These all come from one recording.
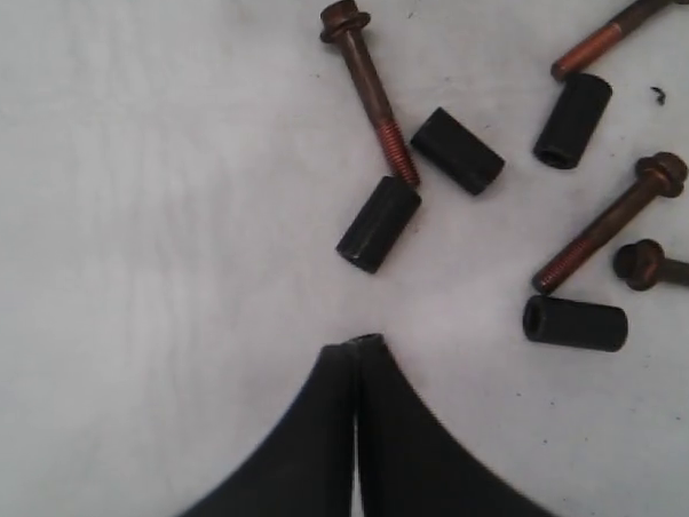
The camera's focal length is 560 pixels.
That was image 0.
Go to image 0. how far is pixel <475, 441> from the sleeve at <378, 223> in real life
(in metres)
Approx. 0.088 metres
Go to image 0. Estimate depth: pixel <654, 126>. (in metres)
Approx. 0.229 metres
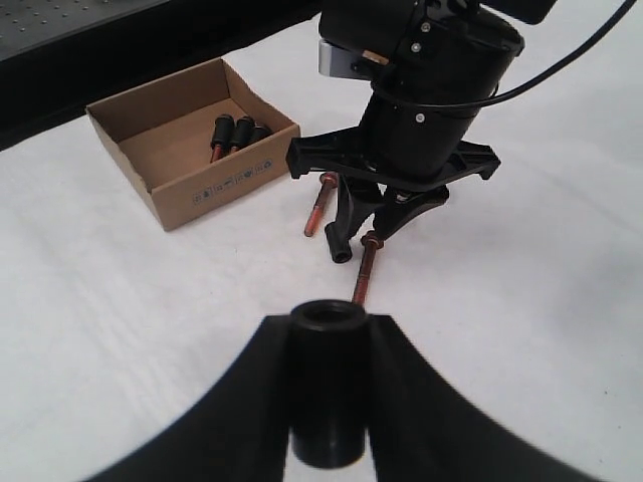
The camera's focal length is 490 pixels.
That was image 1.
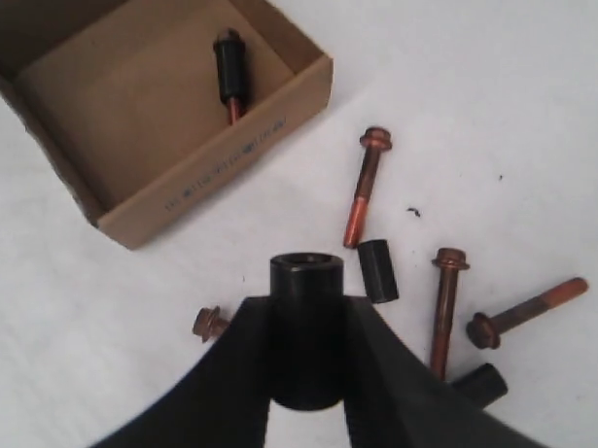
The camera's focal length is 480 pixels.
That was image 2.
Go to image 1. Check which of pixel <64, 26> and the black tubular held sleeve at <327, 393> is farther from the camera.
Pixel <64, 26>
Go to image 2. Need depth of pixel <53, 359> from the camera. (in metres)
Approx. 0.253 metres
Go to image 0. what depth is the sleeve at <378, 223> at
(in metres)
Approx. 0.202 metres
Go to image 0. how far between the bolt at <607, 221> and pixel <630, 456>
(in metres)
Approx. 0.090 metres
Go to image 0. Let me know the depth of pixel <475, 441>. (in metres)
Approx. 0.212 metres
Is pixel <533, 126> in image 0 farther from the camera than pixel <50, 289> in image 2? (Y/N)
N
